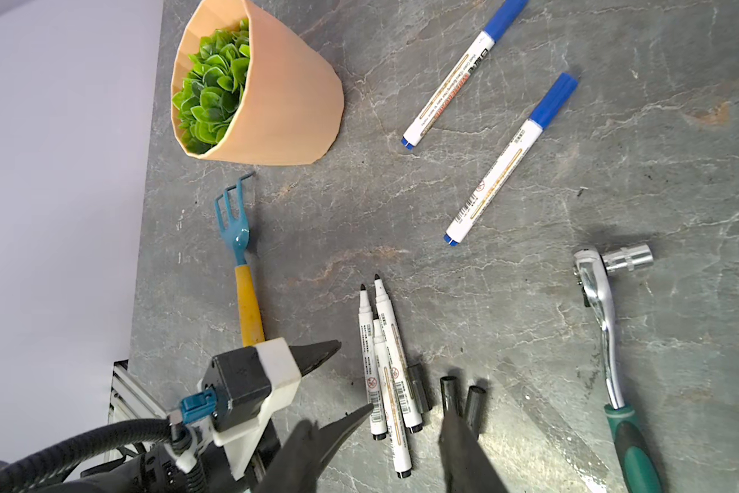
In image space, the end effector points at the blue cap at <514, 4> after moving up.
The side-to-side move that centers the gripper on the blue cap at <514, 4> is 0.102 metres to the right.
From the viewpoint of this photo, the white pen at <413, 418> is 0.305 metres away.
The approach-axis offset between the TCP and the green-handled ratchet at <596, 267> is 0.127 metres.
The forward offset of the yellow-handled rake at <236, 229> from the gripper's fingertips along the gripper's axis is 0.354 metres.
